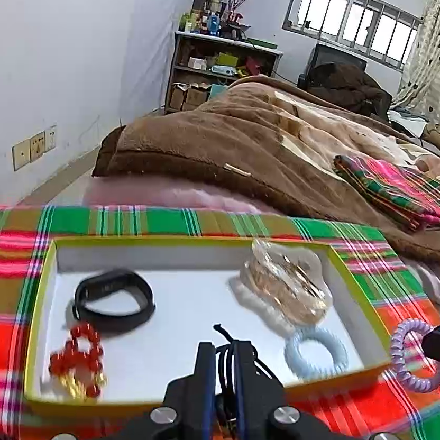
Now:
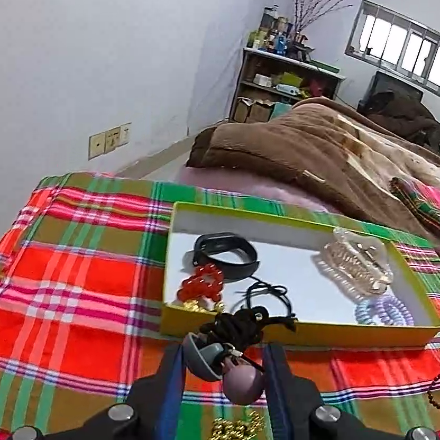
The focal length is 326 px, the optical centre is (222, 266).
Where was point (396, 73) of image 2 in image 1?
[338, 44]
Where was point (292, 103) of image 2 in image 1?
[228, 84]
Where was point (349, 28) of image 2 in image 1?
[286, 2]
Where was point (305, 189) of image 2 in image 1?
[228, 187]
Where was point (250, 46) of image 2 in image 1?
[182, 30]
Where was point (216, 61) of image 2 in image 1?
[145, 49]
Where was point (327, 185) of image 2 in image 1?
[253, 178]
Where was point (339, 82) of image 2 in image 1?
[277, 58]
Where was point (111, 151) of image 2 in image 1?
[37, 158]
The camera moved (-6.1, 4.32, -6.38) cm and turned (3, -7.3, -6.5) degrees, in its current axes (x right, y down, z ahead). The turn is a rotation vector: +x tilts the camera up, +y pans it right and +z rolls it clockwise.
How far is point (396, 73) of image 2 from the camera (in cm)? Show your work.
Match in image 1: (338, 44)
Lens distortion: too large to triangulate
Estimated depth ≈ 199.8 cm
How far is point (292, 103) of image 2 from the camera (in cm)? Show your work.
Match in image 1: (228, 84)
Lens distortion: too large to triangulate
Estimated depth ≈ 211.2 cm
